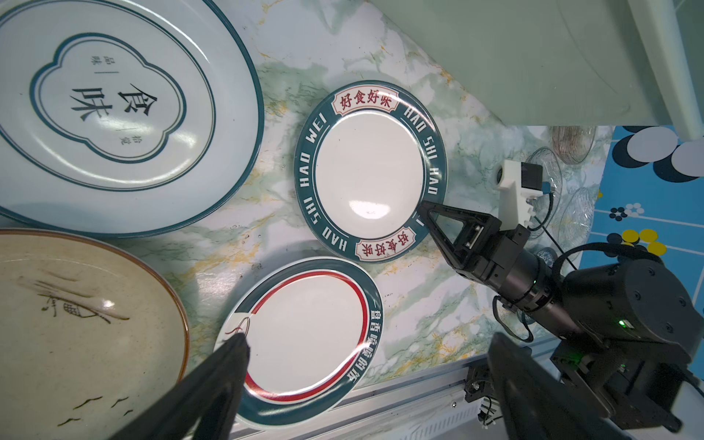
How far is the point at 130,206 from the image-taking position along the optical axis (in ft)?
0.61

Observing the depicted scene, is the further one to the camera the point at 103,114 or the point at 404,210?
the point at 404,210

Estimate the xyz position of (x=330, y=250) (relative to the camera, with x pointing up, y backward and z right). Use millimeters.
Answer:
(-44, -267, -36)

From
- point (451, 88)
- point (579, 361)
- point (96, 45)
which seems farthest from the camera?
point (451, 88)

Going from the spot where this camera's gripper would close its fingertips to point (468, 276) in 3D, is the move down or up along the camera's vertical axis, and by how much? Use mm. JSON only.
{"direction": "down", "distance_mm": 21}

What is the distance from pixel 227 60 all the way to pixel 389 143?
6.73 inches

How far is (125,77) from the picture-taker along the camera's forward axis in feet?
0.57

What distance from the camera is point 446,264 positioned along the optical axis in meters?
0.38

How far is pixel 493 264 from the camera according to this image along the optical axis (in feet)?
0.81

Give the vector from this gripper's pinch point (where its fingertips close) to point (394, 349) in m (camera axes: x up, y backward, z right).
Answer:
(-0.141, -0.258, 0.044)

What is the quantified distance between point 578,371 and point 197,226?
0.37 m

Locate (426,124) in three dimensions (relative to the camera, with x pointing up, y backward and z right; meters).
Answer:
(0.092, -0.294, 0.075)

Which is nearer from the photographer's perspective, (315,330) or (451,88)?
(315,330)

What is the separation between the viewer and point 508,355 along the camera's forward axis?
8.3 cm

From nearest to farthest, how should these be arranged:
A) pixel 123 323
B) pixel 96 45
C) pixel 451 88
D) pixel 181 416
1. pixel 181 416
2. pixel 96 45
3. pixel 123 323
4. pixel 451 88

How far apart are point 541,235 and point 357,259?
432mm

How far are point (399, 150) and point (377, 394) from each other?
1.058ft

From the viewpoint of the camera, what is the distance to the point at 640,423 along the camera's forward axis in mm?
202

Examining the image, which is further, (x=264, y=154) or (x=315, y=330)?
(x=315, y=330)

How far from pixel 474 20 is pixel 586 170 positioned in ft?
1.76

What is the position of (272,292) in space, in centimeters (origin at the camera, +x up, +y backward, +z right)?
(-8.0, -24.8, -9.2)

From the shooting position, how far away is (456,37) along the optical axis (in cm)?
25.4

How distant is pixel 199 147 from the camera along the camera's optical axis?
202mm

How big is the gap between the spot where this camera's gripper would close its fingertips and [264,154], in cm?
18.9

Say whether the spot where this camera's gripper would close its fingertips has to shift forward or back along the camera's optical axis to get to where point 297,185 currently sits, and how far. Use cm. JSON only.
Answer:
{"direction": "forward", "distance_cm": 14.3}

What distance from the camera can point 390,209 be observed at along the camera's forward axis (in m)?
0.30

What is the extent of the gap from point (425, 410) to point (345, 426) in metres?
0.15
